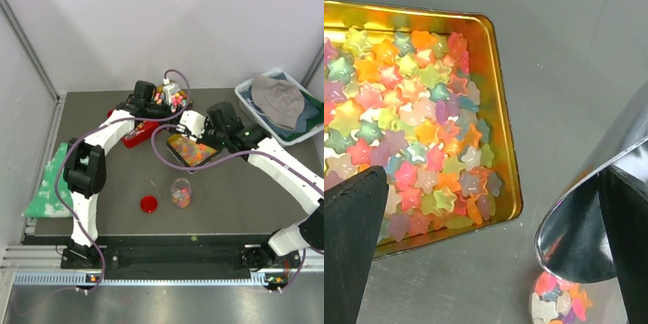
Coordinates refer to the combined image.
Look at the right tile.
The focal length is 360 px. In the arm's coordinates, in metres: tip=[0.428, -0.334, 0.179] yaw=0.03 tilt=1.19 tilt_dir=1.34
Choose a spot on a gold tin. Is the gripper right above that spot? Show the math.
Gold tin: at (503, 147)
Going straight down, the gripper lands at: (384, 194)
Offset right in the image ≈ 0.088 m
Offset up in the image ≈ 0.039 m
Image right, in the arm's axes = (cos(yaw), sin(yaw)) = (cos(0.03), sin(0.03)) = (1.000, 0.030)
Image up, in the arm's axes = (-sin(yaw), cos(yaw)) = (-0.030, 1.000)
Move = offset right * image right + offset up * image up = 0.088 * (1.000, 0.030) + 0.039 * (-0.030, 1.000) = (0.087, 0.042) m
Goal = tip + move = (0.428, -0.334) + (0.087, 0.042) = (0.515, -0.292) m
Distance to move = sqrt(0.087^2 + 0.042^2) = 0.097 m
Lined up (within 0.02 m)? 0.097 >= 0.02, so no
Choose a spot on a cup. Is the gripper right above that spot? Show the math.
Cup: at (557, 308)
Going straight down, the gripper lands at: (384, 194)
Offset right in the image ≈ 0.169 m
Offset up in the image ≈ -0.102 m
Image right, in the arm's axes = (cos(yaw), sin(yaw)) = (cos(0.03), sin(0.03)) = (1.000, 0.030)
Image up, in the arm's axes = (-sin(yaw), cos(yaw)) = (-0.030, 1.000)
Move = offset right * image right + offset up * image up = 0.169 * (1.000, 0.030) + (-0.102) * (-0.030, 1.000) = (0.172, -0.097) m
Goal = tip + move = (0.428, -0.334) + (0.172, -0.097) = (0.600, -0.431) m
Distance to move = sqrt(0.172^2 + (-0.097)^2) = 0.197 m
Lined up (within 0.02 m)? 0.197 >= 0.02, so no
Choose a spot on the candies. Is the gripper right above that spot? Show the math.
Candies: at (395, 128)
Going straight down, the gripper lands at: (384, 194)
Offset right in the image ≈ 0.002 m
Offset up in the image ≈ 0.051 m
Image right, in the arm's axes = (cos(yaw), sin(yaw)) = (cos(0.03), sin(0.03)) = (1.000, 0.030)
Image up, in the arm's axes = (-sin(yaw), cos(yaw)) = (-0.030, 1.000)
Move = offset right * image right + offset up * image up = 0.002 * (1.000, 0.030) + 0.051 * (-0.030, 1.000) = (0.000, 0.051) m
Goal = tip + move = (0.428, -0.334) + (0.000, 0.051) = (0.428, -0.283) m
Distance to move = sqrt(0.000^2 + 0.051^2) = 0.051 m
Lined up (within 0.02 m)? 0.051 >= 0.02, so no
